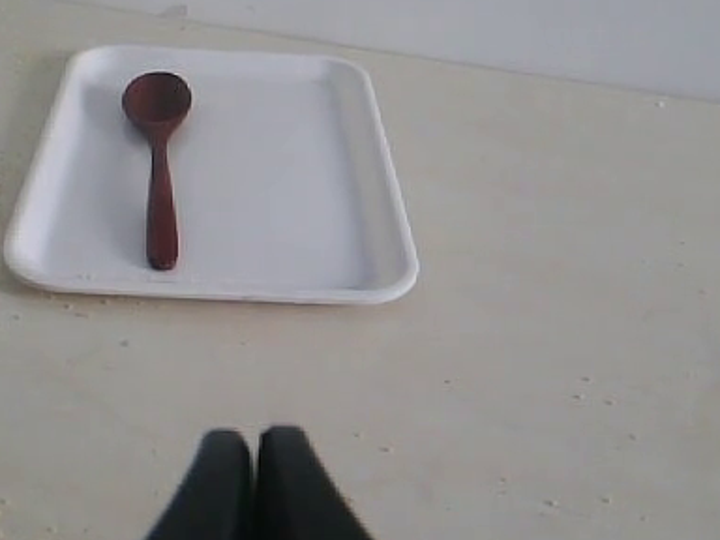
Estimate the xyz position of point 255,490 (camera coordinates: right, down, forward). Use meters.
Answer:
(-0.011, 0.023, 0.098)

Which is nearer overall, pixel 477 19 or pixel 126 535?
pixel 126 535

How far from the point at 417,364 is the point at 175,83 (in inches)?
9.78

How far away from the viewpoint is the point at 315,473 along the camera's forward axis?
0.336 feet

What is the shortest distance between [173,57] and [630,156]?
0.969 ft

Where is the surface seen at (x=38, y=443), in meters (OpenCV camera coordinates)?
(-0.121, 0.065, 0.340)

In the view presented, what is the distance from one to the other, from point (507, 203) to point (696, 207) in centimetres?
10.7

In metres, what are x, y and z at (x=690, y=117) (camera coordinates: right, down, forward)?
(0.213, -0.099, 0.628)

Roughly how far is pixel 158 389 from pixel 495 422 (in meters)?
0.137

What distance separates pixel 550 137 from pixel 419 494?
303 millimetres

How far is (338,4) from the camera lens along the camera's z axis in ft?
2.125

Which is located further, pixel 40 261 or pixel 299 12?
pixel 299 12

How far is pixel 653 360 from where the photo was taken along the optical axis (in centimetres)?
42.8

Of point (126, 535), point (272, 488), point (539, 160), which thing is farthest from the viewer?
point (539, 160)

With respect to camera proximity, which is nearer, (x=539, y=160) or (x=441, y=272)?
(x=441, y=272)

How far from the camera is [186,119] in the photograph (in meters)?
0.546

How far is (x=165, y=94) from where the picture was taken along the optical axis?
0.541 meters

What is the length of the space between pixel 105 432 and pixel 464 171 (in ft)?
0.897

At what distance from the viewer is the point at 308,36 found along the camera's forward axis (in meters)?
0.665

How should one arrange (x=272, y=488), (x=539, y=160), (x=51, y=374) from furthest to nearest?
(x=539, y=160)
(x=51, y=374)
(x=272, y=488)

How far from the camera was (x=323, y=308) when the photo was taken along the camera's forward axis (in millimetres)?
425

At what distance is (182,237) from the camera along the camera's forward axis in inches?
17.78

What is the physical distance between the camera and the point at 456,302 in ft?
1.451
